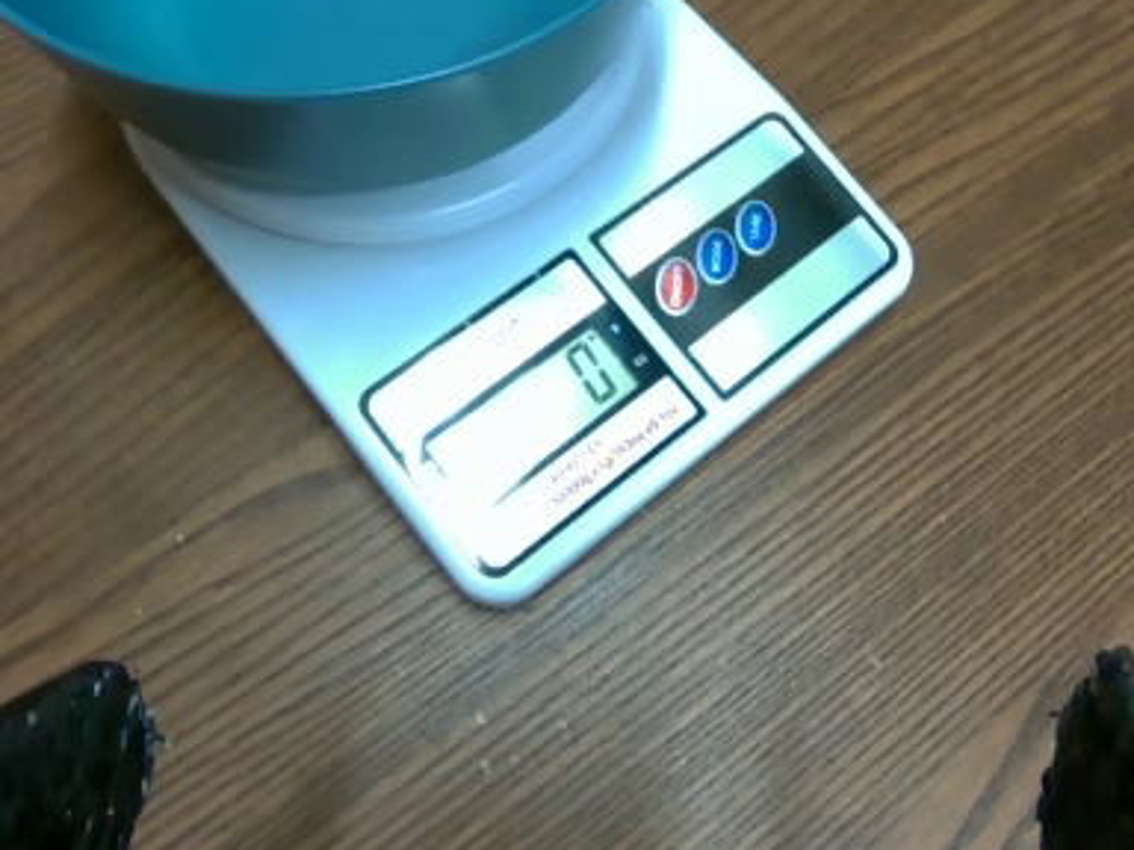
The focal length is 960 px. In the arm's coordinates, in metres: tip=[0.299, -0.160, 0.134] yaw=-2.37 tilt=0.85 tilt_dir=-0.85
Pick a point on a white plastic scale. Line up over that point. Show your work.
White plastic scale: at (538, 352)
Going straight down, the gripper lands at: (577, 752)
Error right in the picture ≈ -0.012 m
Error up in the picture ≈ 0.092 m
Picture right, in the arm's axes = (cos(yaw), sin(yaw)) = (cos(-2.37), sin(-2.37)) = (-0.717, -0.697)
Picture up, in the arm's axes = (-sin(yaw), cos(yaw)) = (0.697, -0.717)
Move = error right × picture right + error up × picture up = -0.012 × (-0.717, -0.697) + 0.092 × (0.697, -0.717) = (0.073, -0.058) m
New position = tip + move = (0.299, -0.160) + (0.073, -0.058) = (0.372, -0.218) m
Length of the move = √(0.073² + (-0.058)²) = 0.093 m
Already lined up (within 0.02 m)? 0.093 ≥ 0.02, so no
